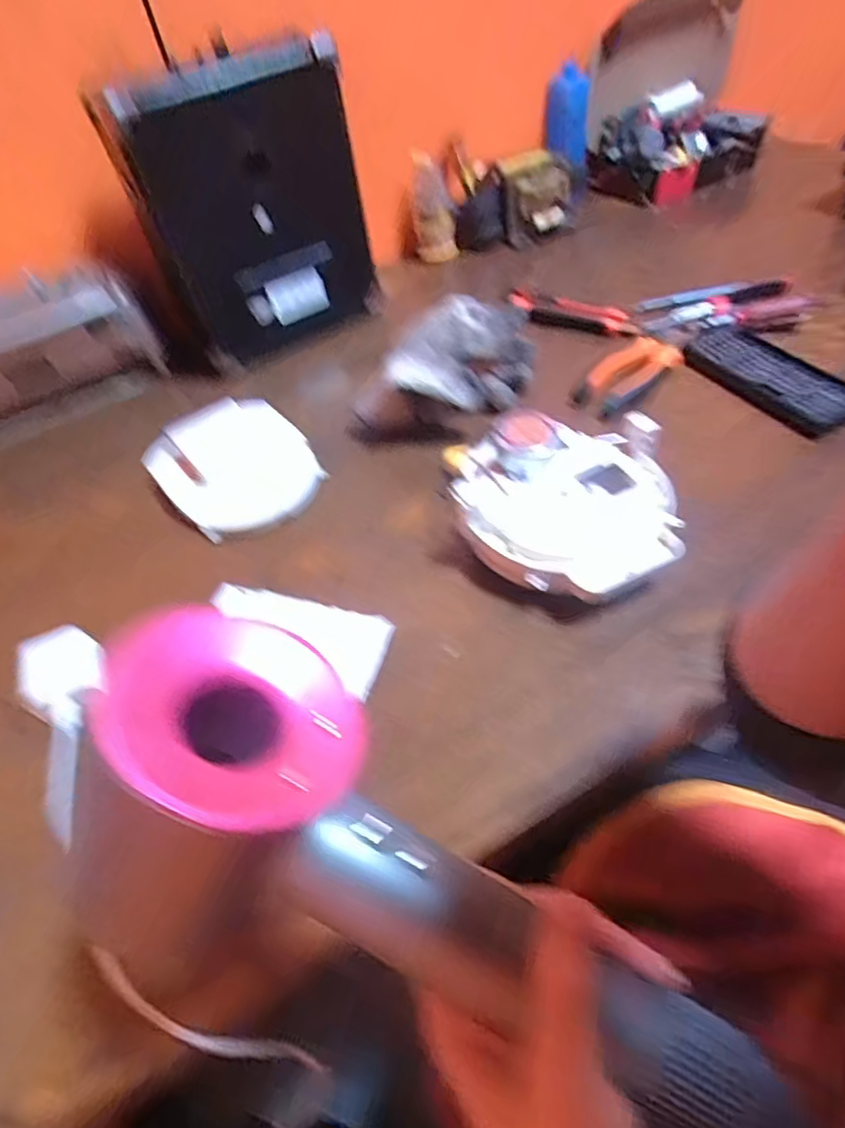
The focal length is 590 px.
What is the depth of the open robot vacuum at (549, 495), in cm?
42.2
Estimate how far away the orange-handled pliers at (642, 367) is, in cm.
55.2
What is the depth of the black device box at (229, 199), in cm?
59.7
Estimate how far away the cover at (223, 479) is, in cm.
51.6
